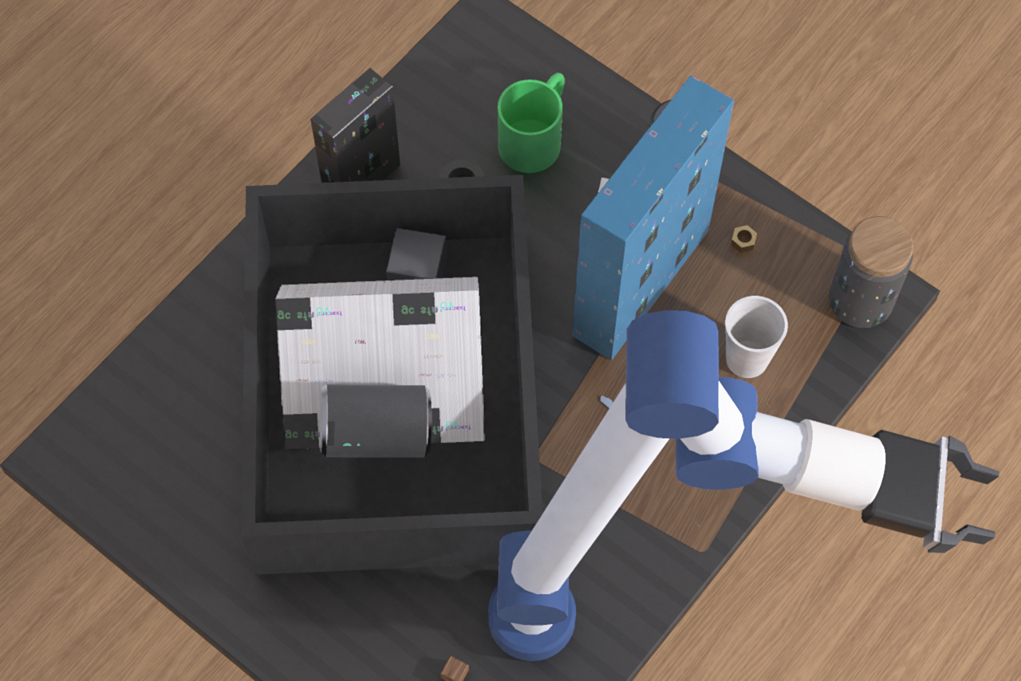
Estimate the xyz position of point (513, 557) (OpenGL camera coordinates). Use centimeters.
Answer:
(0.3, -21.0, -187.0)

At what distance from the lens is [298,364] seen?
6.593ft

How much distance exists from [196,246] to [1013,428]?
133.1 cm

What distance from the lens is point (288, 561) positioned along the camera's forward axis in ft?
6.56

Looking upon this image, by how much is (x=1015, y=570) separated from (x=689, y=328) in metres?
1.66

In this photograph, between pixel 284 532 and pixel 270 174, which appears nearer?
pixel 284 532

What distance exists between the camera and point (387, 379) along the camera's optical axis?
6.614 feet

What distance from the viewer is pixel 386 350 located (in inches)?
79.10

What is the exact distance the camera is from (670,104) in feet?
6.41

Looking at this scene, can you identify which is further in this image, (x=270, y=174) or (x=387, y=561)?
(x=270, y=174)

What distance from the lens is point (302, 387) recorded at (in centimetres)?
201.5

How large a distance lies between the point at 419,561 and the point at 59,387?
120.1cm

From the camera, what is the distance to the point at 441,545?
6.491 feet

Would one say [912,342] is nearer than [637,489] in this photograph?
No

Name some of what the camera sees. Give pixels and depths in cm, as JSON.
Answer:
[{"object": "mug", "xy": [530, 123], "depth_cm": 226.4}]

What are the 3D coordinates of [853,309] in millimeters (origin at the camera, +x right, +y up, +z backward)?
(375, 34, -2117)

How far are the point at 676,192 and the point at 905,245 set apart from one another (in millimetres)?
269

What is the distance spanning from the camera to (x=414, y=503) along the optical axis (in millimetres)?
2064
